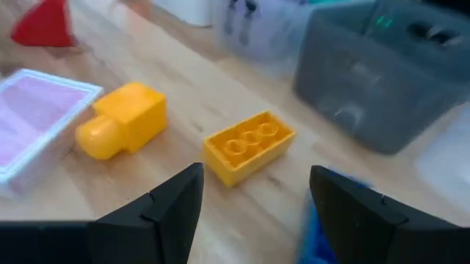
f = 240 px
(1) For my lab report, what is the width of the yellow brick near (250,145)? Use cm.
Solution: 3.6 cm
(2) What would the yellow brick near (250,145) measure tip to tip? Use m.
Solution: 0.066 m
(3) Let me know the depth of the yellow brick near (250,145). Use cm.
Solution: 16.6 cm
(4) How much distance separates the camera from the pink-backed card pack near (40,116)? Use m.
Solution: 0.158 m
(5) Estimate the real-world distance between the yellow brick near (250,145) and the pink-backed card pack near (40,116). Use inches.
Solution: 5.6 in
